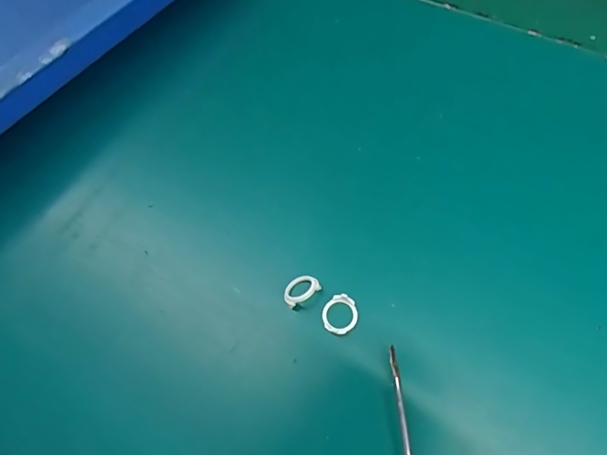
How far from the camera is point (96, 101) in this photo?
25.3 centimetres

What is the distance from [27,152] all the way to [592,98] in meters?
0.313

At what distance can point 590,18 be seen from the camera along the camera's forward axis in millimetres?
228

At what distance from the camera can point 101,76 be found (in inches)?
10.02

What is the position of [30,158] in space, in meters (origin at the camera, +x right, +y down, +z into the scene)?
(-0.155, -0.039, 0.244)

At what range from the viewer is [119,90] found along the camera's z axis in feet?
0.836

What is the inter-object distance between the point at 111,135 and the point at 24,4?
0.074 metres

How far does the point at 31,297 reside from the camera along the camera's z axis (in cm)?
21.6

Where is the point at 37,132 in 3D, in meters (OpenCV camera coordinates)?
(-0.154, -0.055, 0.248)

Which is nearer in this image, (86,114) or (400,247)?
(86,114)

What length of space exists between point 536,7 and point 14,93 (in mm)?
278

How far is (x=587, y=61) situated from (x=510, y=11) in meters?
0.049

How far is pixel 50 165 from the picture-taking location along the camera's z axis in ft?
0.803

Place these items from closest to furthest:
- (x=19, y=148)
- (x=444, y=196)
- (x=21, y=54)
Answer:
(x=21, y=54) < (x=19, y=148) < (x=444, y=196)

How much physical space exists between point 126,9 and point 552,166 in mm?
259

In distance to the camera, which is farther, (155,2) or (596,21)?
(155,2)

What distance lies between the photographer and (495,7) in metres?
0.239

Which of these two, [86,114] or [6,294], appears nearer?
[6,294]

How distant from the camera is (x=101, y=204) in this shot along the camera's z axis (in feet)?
0.695

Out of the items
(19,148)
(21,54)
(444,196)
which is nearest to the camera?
(21,54)

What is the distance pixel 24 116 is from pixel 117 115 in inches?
1.96

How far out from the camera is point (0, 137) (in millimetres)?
239

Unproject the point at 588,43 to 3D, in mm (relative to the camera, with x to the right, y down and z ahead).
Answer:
(147, -95, 221)
